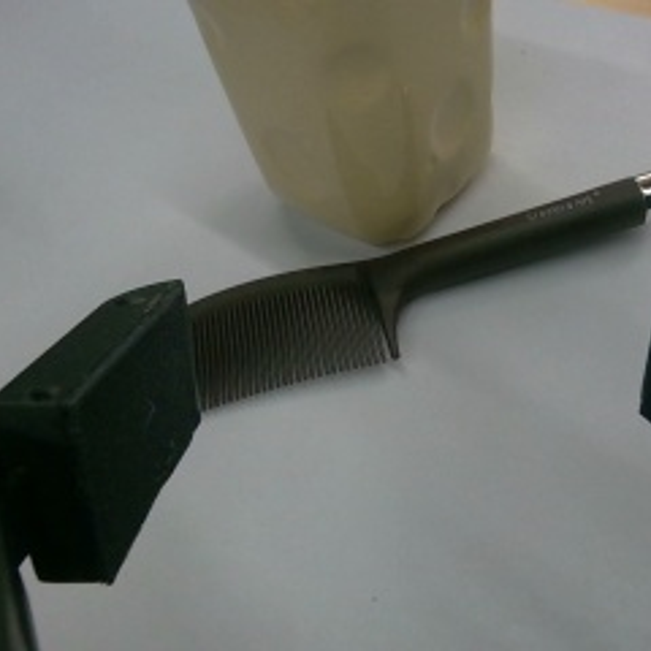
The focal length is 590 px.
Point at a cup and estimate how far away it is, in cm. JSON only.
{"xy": [353, 74], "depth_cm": 17.7}
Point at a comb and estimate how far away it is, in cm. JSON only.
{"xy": [297, 326], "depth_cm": 22.8}
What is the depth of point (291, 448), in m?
0.204
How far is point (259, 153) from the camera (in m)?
0.240
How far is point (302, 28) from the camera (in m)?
0.165
